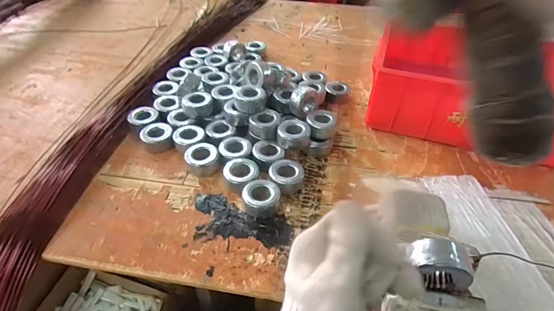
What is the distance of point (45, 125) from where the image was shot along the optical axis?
0.721 m

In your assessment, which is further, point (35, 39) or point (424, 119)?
point (35, 39)

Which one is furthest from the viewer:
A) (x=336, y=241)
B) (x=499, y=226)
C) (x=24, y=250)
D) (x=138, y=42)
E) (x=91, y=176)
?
(x=138, y=42)

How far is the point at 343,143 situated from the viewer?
69.7 cm

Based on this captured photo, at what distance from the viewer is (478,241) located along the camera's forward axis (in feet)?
1.744

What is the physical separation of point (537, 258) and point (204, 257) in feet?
1.696

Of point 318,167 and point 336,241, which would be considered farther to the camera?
point 318,167

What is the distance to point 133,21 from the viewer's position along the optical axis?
126.9 centimetres

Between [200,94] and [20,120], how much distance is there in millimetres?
409

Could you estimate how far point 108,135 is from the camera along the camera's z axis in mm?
653

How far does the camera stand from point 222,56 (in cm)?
91.9

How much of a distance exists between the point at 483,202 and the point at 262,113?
0.439 meters

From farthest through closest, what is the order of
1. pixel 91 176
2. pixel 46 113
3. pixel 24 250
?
pixel 46 113
pixel 91 176
pixel 24 250

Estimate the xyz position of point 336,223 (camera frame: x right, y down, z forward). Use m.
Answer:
(0.044, 0.049, 0.240)

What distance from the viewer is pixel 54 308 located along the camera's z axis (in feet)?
2.925

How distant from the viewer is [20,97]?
80.3 cm

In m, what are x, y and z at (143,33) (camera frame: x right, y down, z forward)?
(-0.449, -0.409, 1.105)

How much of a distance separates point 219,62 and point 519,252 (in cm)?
78.6

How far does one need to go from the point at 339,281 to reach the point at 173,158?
488 mm

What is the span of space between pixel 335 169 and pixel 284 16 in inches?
32.19

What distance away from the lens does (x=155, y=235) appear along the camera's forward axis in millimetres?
520

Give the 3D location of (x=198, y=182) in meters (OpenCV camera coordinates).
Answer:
(-0.145, 0.049, 0.601)
